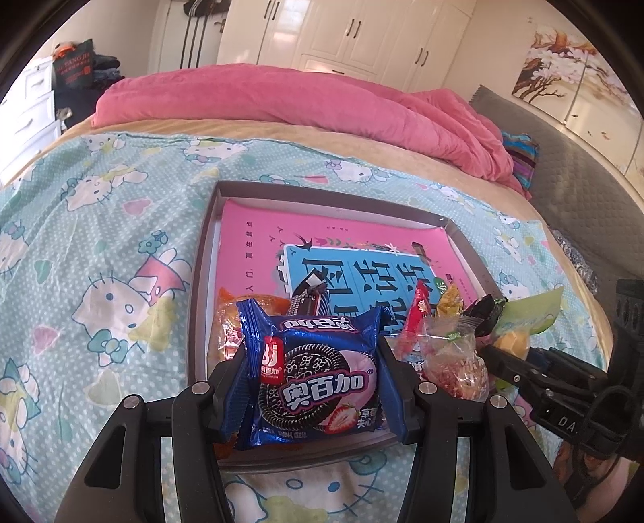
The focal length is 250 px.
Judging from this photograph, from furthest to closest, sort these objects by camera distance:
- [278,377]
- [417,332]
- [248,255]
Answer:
[248,255], [417,332], [278,377]

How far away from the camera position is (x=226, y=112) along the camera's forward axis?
1.278ft

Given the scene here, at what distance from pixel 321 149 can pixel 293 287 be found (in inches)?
11.86

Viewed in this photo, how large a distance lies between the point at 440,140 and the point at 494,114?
1420 mm

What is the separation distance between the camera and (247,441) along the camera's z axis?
86 mm

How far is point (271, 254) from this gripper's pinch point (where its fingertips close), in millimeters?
99

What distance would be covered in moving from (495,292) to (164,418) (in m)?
0.32

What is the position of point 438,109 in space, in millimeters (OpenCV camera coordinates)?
(485, -664, 742)

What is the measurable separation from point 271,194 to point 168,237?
0.11 metres

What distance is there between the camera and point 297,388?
91 mm

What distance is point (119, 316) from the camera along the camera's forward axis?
0.451ft

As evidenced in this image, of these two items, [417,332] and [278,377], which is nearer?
[278,377]

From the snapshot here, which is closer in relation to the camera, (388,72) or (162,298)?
(162,298)

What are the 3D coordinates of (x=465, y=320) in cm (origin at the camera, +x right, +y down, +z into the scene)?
(10.4, 3.1, 15.0)

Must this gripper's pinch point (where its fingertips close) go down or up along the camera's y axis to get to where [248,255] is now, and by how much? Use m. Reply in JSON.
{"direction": "up", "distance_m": 0.051}

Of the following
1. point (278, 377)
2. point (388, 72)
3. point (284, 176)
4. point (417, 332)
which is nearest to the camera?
point (278, 377)

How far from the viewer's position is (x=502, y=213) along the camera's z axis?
52.2 cm

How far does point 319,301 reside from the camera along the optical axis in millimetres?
158

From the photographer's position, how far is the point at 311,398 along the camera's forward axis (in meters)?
0.09

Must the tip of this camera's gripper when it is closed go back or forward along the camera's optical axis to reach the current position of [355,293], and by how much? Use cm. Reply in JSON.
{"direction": "forward", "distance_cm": 7.4}

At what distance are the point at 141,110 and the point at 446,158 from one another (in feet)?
2.83

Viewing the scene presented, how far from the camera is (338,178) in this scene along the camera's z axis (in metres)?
0.34

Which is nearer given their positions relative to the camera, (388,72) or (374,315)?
(374,315)

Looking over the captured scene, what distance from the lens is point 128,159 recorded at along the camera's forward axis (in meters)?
0.24

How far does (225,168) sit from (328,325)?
244 millimetres

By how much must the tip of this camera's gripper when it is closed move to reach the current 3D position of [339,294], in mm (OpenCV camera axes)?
(18, -20, 70)

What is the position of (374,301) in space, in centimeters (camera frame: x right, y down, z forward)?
(4.8, 2.2, 20.4)
